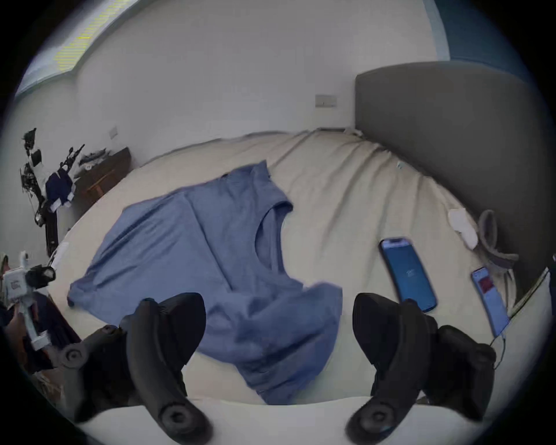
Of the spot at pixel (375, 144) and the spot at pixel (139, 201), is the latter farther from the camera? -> no
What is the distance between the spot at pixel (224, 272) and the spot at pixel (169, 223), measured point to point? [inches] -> 9.8 inches
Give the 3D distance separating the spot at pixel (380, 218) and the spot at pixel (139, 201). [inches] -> 33.2 inches
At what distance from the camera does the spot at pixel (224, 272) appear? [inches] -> 10.1 inches
